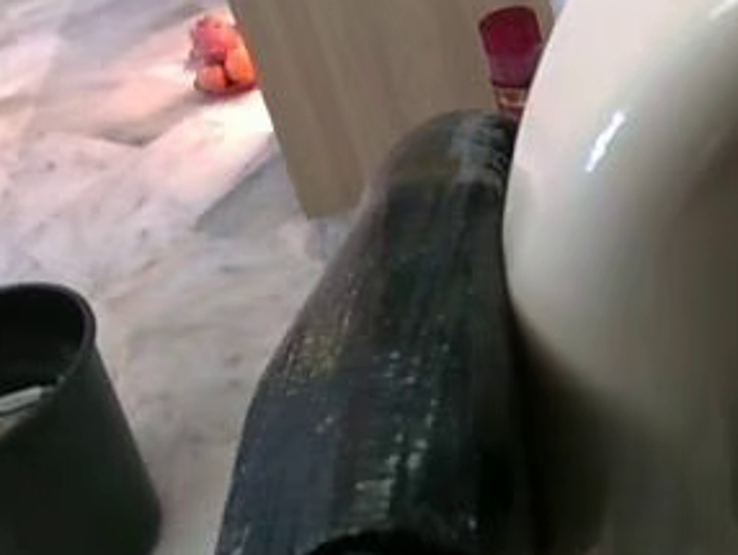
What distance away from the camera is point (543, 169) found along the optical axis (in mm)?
60

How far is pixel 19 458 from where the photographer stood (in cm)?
102.7

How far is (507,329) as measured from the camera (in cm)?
6.5

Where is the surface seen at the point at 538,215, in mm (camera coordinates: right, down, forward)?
(10, -4, 60)

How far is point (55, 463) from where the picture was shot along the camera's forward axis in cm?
106.0

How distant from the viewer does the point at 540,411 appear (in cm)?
6.8

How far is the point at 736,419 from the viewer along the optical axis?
0.064 metres

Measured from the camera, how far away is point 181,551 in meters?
1.199

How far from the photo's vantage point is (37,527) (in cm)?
108.0

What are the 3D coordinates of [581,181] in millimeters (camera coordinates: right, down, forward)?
(12, -5, 57)

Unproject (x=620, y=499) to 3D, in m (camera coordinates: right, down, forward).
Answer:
(0.017, 0.015, 0.070)

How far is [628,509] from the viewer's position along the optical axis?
0.071 m
